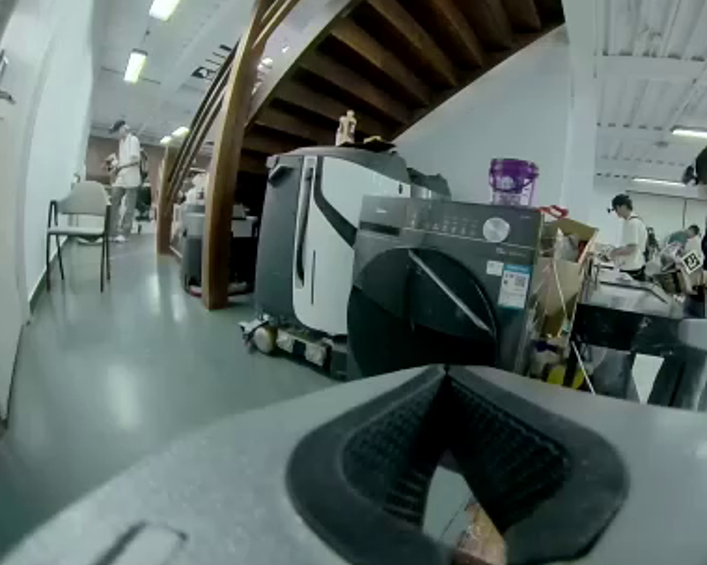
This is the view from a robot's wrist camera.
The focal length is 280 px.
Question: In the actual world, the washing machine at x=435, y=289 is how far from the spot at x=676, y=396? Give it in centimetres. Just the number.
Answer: 100.8

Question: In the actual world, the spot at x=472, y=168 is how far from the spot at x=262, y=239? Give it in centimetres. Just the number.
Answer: 158.3

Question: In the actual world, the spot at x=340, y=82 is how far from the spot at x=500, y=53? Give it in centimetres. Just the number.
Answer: 131.0

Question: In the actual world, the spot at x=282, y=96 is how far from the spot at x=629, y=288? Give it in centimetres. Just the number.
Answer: 236.2

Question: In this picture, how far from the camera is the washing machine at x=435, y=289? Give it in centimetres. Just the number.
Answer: 70.0

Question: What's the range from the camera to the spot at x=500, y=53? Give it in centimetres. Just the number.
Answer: 153.3

